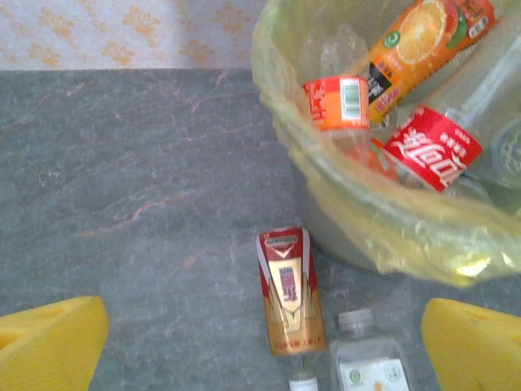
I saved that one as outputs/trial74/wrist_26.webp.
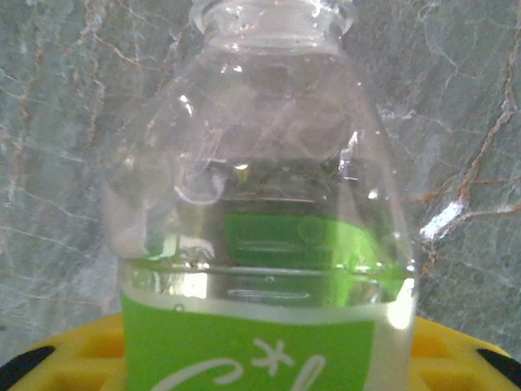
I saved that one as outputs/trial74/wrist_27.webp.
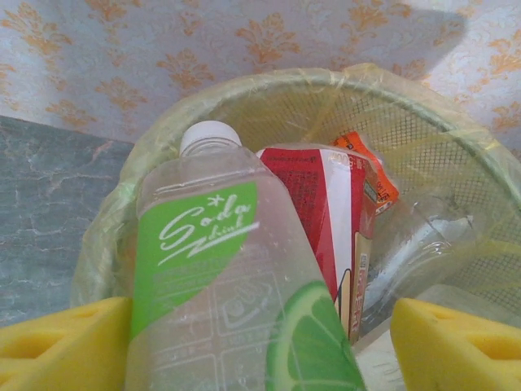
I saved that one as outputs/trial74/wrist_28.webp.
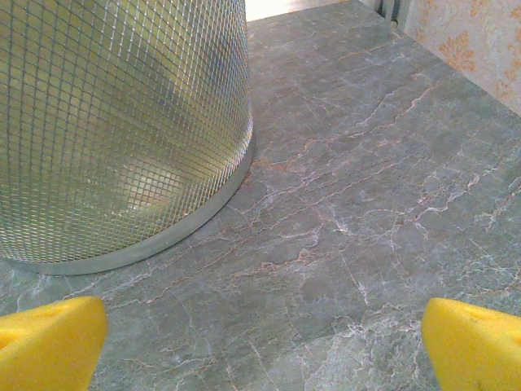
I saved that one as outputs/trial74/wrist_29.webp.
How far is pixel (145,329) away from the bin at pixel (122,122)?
Somewhere around 106 mm.
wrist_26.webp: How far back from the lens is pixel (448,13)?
Looks like 246 mm.
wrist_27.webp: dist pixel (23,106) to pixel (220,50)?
Estimated: 73 mm.
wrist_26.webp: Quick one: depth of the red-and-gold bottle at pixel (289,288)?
The camera is 355 mm from the red-and-gold bottle at pixel (289,288).
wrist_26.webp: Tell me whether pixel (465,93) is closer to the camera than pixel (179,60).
yes
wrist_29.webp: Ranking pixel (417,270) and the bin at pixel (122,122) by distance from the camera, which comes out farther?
Probably pixel (417,270).
